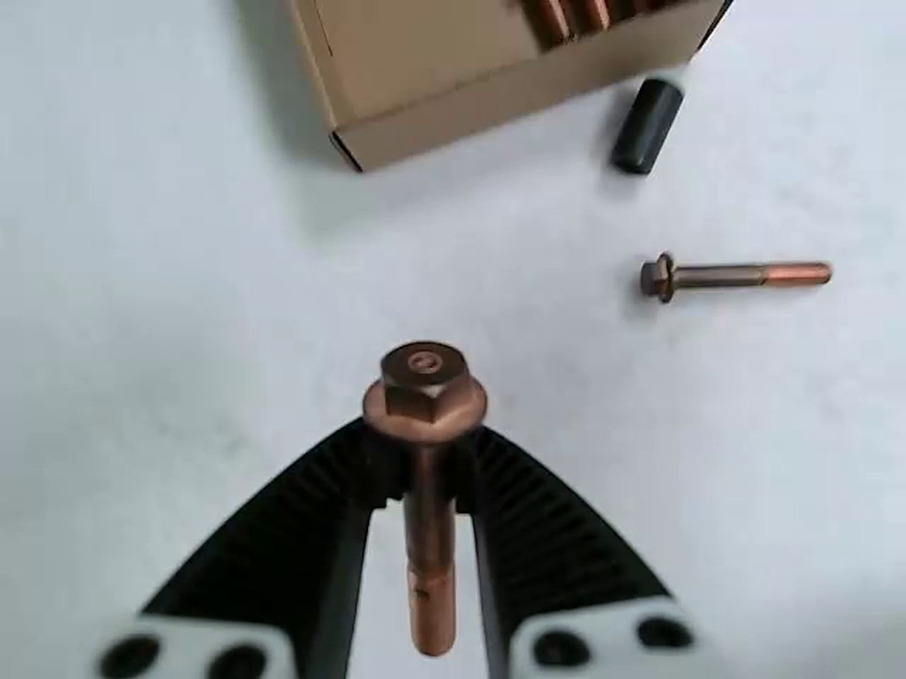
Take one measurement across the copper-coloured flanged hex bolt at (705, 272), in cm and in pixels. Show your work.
Physical size ≈ 6.7 cm
Opposite edges: (640, 280), (806, 261)
Size in pixels = √((806 - 640)² + (280 - 261)²) = 167 px
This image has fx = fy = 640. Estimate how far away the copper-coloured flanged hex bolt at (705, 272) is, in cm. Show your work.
Distance from the camera = focal length × physical size / size in pixels = 640 × 6.7 / 167 = 25.7 cm
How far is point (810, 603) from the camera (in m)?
0.255
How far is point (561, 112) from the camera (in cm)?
26.5
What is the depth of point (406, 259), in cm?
27.1
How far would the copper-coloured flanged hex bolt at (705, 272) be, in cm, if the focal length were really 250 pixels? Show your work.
Distance from the camera = focal length × physical size / size in pixels = 250 × 6.7 / 167 = 10.0 cm
